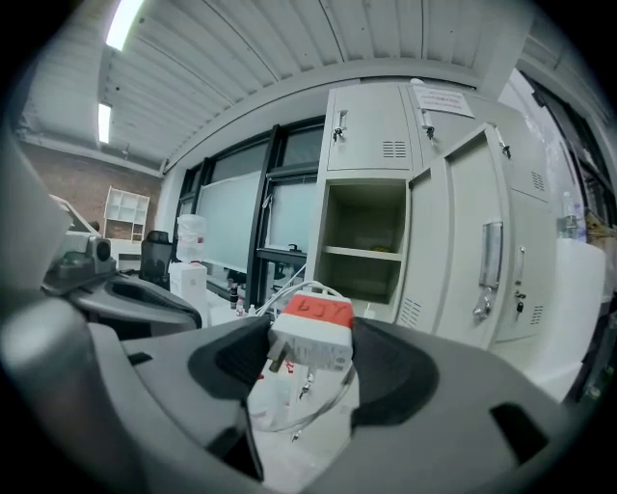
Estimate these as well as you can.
Question: Find which of the spot at (355, 250) and the white charger near (310, 334) lies farther from the camera.
Answer: the spot at (355, 250)

Question: Find the distance between the spot at (265, 164) and the camera. Measure in m.
Answer: 1.481 metres

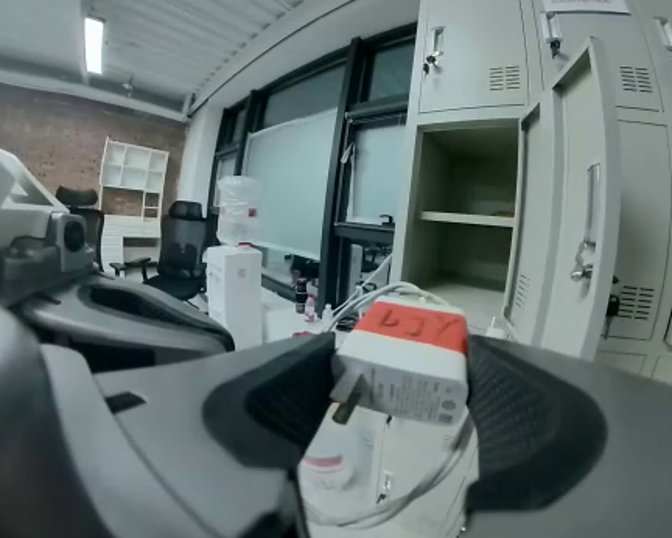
Question: Find which of the spot at (585, 195) and the charger near (400, 366) lies farther from the camera.
Answer: the spot at (585, 195)

Question: Find the distance between the spot at (588, 53) and the camera. Measure in m.
Answer: 0.091 metres

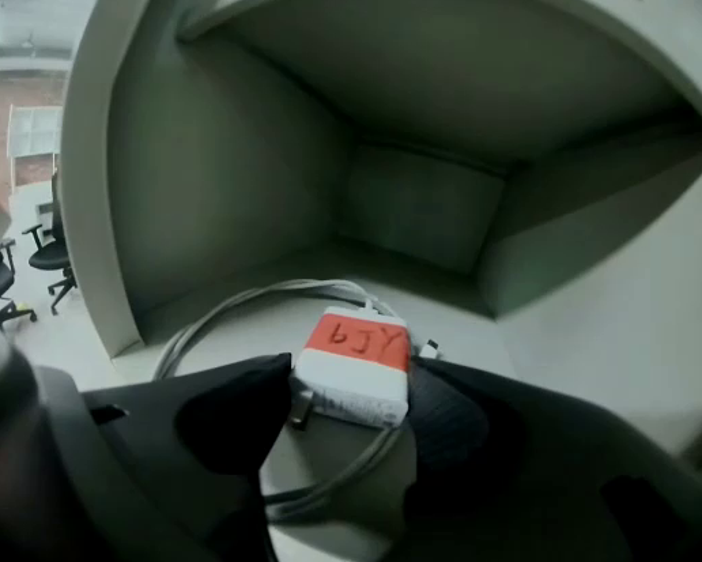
Question: Find which of the red-labelled power adapter near (355, 354) and the spot at (423, 429) lies farther from the camera.
Answer: the red-labelled power adapter near (355, 354)

Question: Find the distance between the locker near (216, 195) and the camera. Measure in m.
Answer: 0.142 metres

